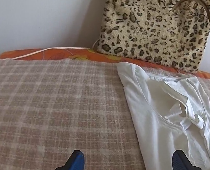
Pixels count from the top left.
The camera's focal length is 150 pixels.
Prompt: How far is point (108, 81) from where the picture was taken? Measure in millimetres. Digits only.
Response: 349

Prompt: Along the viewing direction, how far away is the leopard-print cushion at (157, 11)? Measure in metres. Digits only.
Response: 0.42

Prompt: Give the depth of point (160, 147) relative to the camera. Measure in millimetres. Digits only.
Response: 208

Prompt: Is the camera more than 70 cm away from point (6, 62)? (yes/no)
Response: no

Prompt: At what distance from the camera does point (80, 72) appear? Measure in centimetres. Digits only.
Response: 36

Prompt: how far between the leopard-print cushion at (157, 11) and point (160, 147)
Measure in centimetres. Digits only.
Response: 40

